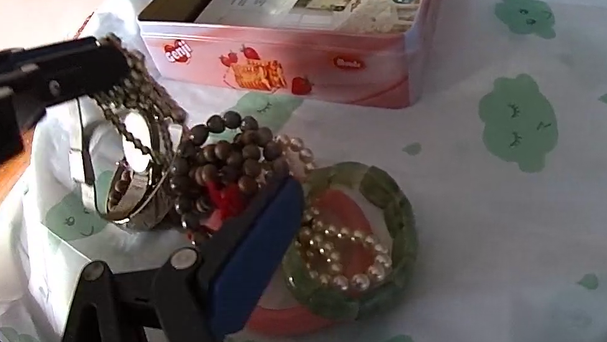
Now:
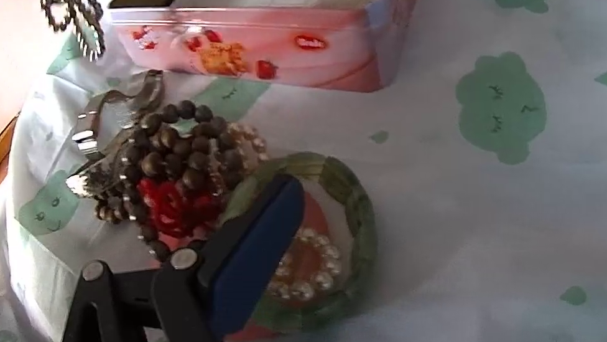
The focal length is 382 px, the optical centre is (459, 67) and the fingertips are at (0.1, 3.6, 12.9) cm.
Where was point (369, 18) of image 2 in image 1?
[404, 44]
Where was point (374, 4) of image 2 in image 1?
[408, 31]
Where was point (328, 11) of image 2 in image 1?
[363, 35]
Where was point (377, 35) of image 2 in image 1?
[411, 58]
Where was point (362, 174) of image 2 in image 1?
[401, 182]
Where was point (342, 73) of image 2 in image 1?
[375, 92]
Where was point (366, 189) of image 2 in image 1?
[406, 195]
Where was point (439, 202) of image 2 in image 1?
[470, 205]
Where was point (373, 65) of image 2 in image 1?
[404, 85]
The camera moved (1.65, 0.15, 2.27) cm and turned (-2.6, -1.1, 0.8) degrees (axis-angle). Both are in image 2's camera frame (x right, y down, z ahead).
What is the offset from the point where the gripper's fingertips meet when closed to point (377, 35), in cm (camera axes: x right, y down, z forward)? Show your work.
In image 1: (411, 58)
Lens distortion: small
With the camera's turn undone = (411, 58) rotated by (2.6, 1.1, -0.8) degrees = (418, 41)
Shift in x = 418 - 377 = 41 px
Pixels from centre = 418 - 459 = -41 px
Depth = (focal length × move right - pixels from centre × move ahead) / shift = (382 × 1.65 - (-41) × 2.27) / 41 = (630.3 - (-93.07)) / 41 = 723.37 / 41 = 17.6 cm
Right of the camera = (x - centre x) × depth / focal length = (377 - 459) × 17.6 / 382 = -3.8 cm
Down from the camera = (y - centre y) × depth / focal length = (35 - 67) × 17.6 / 382 = -1.5 cm
From the fingertips = (right, down, depth) - fingertips = (-3.8, -1.5, 17.6) - (0.1, 3.6, 12.9) = (-3.9, -5.1, 4.7) cm
Between the fingers? no
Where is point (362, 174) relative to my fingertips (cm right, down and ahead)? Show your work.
In image 1: (401, 182)
Lens distortion: small
With the camera's turn undone = (401, 182) rotated by (2.6, 1.1, -0.8) degrees = (411, 164)
Shift in x = 411 - 362 = 49 px
Pixels from centre = 411 - 459 = -48 px
Depth = (focal length × move right - pixels from centre × move ahead) / shift = (382 × 1.65 - (-48) × 2.27) / 49 = (630.3 - (-108.96)) / 49 = 739.26 / 49 = 15.1 cm
Right of the camera ≈ -4.0 cm
Down from the camera ≈ 4.5 cm
From the fingertips = (right, down, depth) - fingertips = (-4.0, 4.5, 15.1) - (0.1, 3.6, 12.9) = (-4.1, 0.9, 2.2) cm
Between the fingers? no
